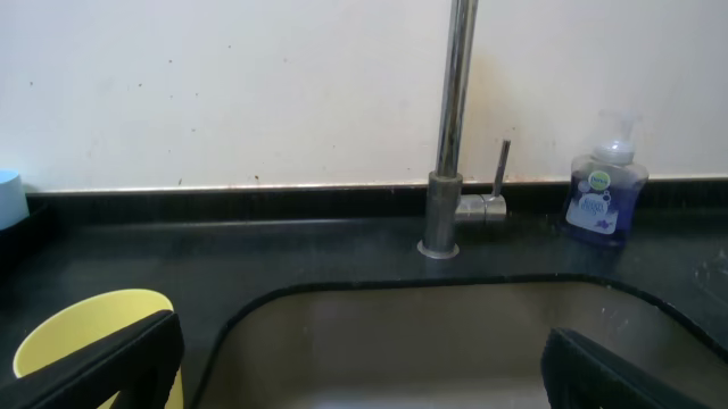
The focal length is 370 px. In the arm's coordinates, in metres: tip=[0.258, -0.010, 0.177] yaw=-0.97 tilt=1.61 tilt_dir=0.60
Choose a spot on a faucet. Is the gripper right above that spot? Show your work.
Faucet: at (457, 114)
Spot straight below the gripper: below the picture
Error right in the picture ≈ 0.093 m
Error up in the picture ≈ 0.316 m
Picture right, in the arm's axes = (cos(yaw), sin(yaw)) = (cos(-0.97), sin(-0.97)) = (0.565, -0.825)
Picture up, in the arm's axes = (-sin(yaw), cos(yaw)) = (0.825, 0.565)
Move = error right · picture right + error up · picture up = 0.093 · (0.565, -0.825) + 0.316 · (0.825, 0.565) = (0.313, 0.102) m
Goal = tip + move = (0.258, -0.010) + (0.313, 0.102) = (0.571, 0.092) m
Distance to move = √(0.313² + 0.102²) = 0.329 m
Lined up (within 0.02 m)? 0.329 ≥ 0.02, so no
